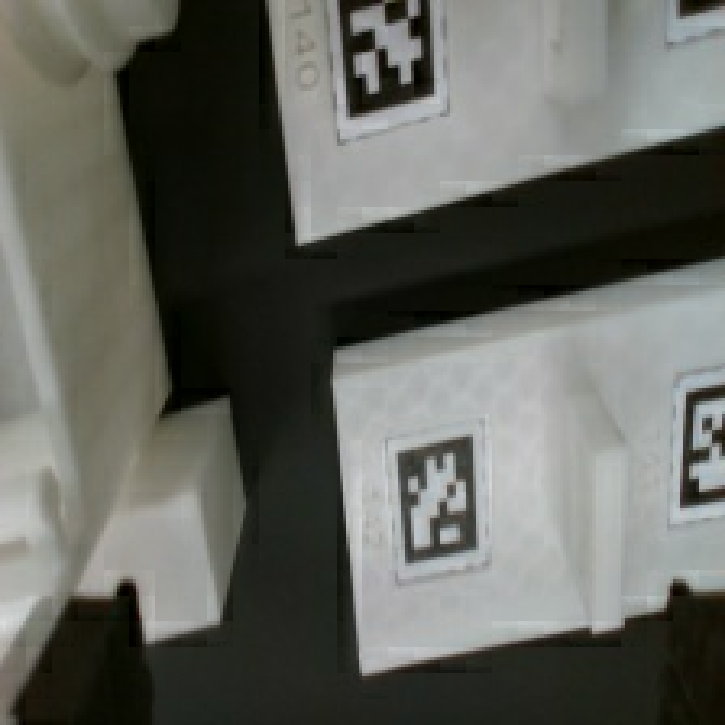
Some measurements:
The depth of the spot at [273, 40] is 11.3 centimeters.
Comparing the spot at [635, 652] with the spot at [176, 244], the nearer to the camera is the spot at [176, 244].
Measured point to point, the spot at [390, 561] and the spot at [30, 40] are 10.3 centimeters apart.
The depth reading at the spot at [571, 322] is 12.9 centimeters.
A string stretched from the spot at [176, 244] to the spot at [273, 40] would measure 4.3 centimeters.
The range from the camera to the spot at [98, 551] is 11.7 centimeters.
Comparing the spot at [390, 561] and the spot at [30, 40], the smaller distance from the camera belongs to the spot at [30, 40].
